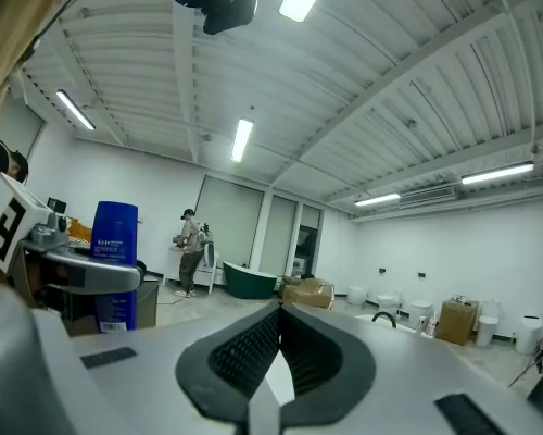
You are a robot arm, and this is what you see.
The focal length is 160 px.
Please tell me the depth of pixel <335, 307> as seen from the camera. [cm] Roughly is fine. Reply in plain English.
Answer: Pixel <335, 307> sits 337 cm from the camera.
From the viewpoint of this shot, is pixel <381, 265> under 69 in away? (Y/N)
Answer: N
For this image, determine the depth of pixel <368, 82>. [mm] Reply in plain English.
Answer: Looking through the camera, pixel <368, 82> is about 1234 mm away.
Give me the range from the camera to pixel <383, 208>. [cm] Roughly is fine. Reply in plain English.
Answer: The distance between the lens and pixel <383, 208> is 398 cm.
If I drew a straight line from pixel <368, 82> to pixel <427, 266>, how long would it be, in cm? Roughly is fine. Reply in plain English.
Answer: The estimated distance from pixel <427, 266> to pixel <368, 82> is 384 cm.
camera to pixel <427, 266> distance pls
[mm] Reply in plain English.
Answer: The camera is separated from pixel <427, 266> by 2655 mm.
